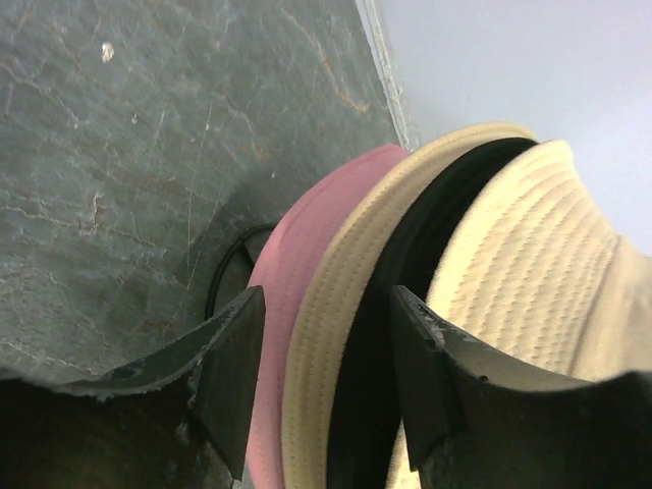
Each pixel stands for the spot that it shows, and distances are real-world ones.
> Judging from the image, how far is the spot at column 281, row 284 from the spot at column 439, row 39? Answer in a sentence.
The Euclidean distance from the spot at column 281, row 284 to the spot at column 439, row 39 measures 417 millimeters.
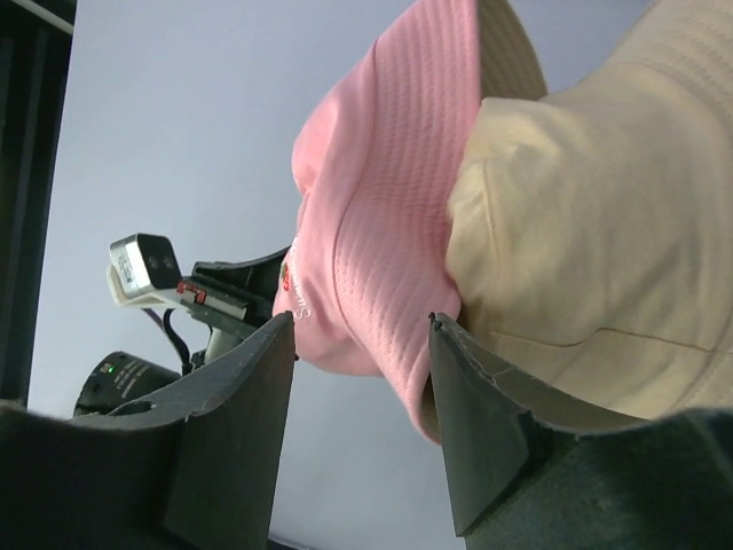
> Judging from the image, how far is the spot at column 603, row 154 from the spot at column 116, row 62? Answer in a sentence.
The Euclidean distance from the spot at column 603, row 154 to the spot at column 116, row 62 measures 792 millimeters.
